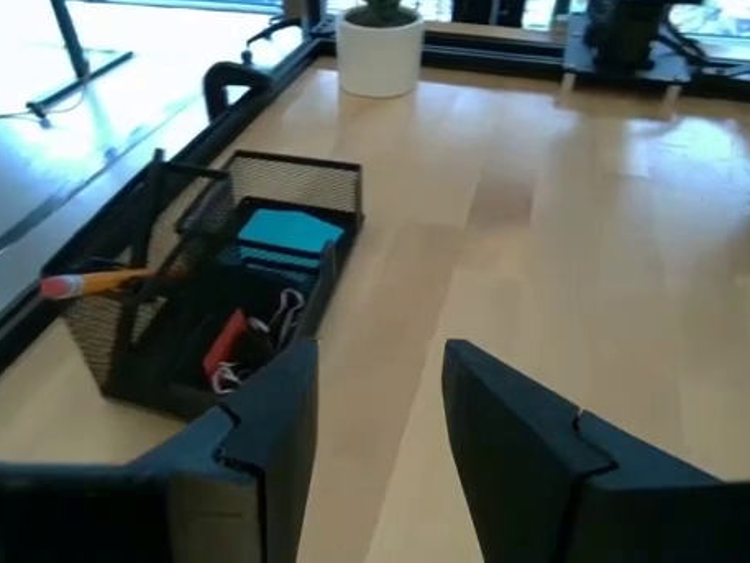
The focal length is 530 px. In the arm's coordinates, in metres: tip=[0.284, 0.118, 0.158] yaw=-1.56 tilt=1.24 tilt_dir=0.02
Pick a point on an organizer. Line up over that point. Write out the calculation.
Organizer: pixel (225, 284)
Where the gripper would land: below the picture
Error right in the picture ≈ -0.076 m
Error up in the picture ≈ 0.183 m
Picture right, in the arm's axes = (cos(yaw), sin(yaw)) = (cos(-1.56), sin(-1.56)) = (0.011, -1.000)
Picture up, in the arm's axes = (-sin(yaw), cos(yaw)) = (1.000, 0.011)
Move = error right × picture right + error up × picture up = -0.076 × (0.011, -1.000) + 0.183 × (1.000, 0.011) = (0.182, 0.078) m
Target = tip + move = (0.284, 0.118) + (0.182, 0.078) = (0.466, 0.196) m
Distance to move = √(0.182² + 0.078²) = 0.198 m
Lined up before moving (within 0.02 m)? 0.198 ≥ 0.02, so no
